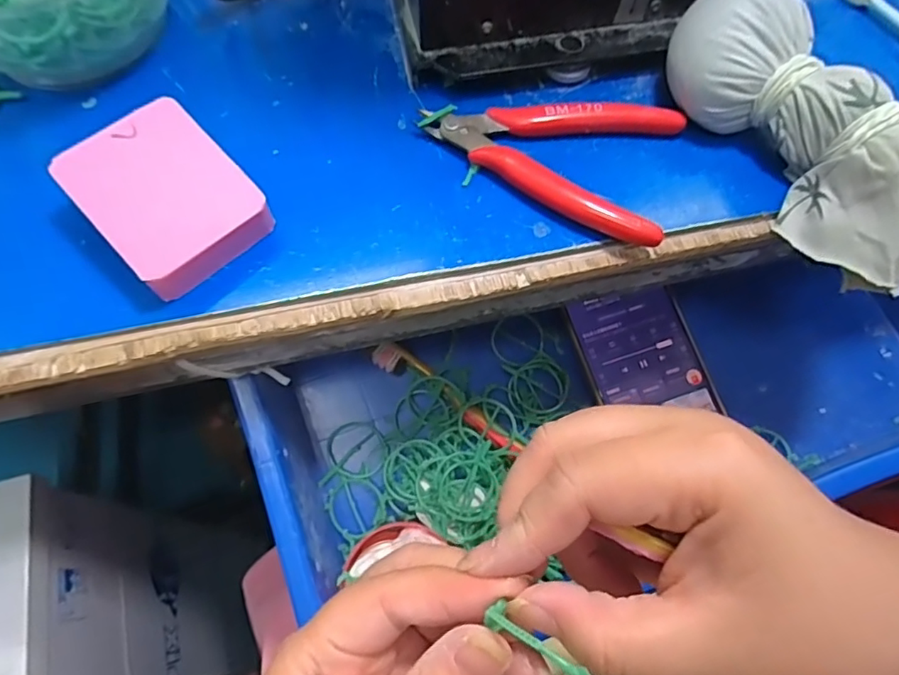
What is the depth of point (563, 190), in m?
0.25
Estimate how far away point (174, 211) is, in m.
0.22
